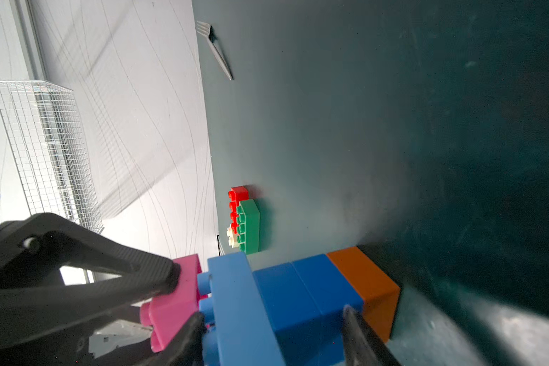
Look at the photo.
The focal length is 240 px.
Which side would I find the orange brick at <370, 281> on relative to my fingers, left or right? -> right
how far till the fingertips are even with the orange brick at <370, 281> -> about 0.6 inches
